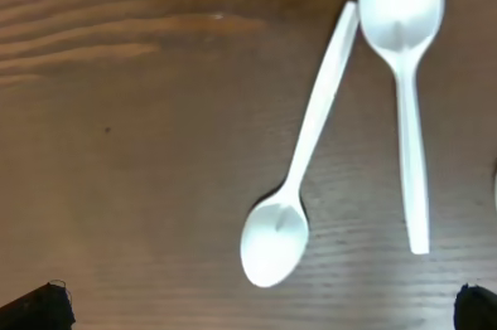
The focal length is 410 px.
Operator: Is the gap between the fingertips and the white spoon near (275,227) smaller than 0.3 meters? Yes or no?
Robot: Yes.
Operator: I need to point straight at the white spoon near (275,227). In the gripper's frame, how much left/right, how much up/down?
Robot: 0.011 meters to the right, then 0.061 meters down.
